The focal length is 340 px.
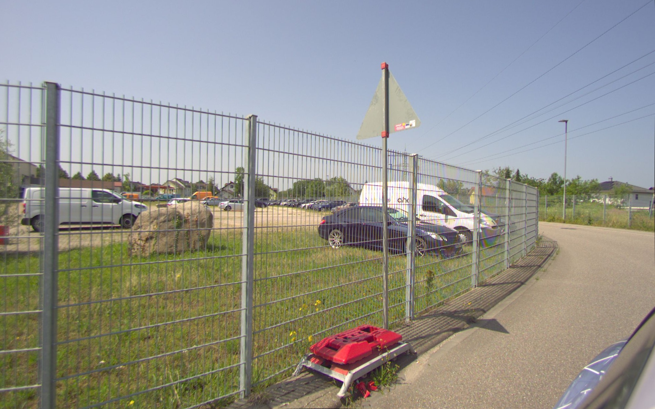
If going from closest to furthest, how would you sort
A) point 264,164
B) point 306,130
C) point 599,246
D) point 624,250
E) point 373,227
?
point 264,164 → point 306,130 → point 373,227 → point 624,250 → point 599,246

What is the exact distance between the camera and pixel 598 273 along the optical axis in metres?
7.54

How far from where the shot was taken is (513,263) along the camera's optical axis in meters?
8.48

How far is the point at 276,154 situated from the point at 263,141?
7.9 inches

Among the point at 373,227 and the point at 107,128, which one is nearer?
the point at 107,128

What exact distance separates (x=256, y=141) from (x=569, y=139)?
30501 mm

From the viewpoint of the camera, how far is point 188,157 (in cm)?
233

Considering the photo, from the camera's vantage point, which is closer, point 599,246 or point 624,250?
point 624,250

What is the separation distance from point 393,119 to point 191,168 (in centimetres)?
229

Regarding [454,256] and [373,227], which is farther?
[373,227]

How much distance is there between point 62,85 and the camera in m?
1.97

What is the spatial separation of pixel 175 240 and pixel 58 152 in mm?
7313

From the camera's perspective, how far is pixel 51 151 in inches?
74.4

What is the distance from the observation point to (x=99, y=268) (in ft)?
23.5

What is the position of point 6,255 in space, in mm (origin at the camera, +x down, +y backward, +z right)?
(1332, -8507, -7943)

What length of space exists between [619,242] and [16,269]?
19.5m

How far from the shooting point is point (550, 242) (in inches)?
536

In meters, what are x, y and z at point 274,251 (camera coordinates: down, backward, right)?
(1.38, -9.46, -1.36)

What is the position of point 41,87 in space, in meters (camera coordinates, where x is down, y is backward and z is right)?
(-0.61, -1.88, -1.57)

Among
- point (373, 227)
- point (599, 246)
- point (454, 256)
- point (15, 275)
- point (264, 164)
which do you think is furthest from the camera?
point (599, 246)

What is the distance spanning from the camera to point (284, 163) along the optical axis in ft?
9.11

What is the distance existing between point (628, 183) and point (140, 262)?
77.2 meters

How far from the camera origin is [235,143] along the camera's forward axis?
252cm
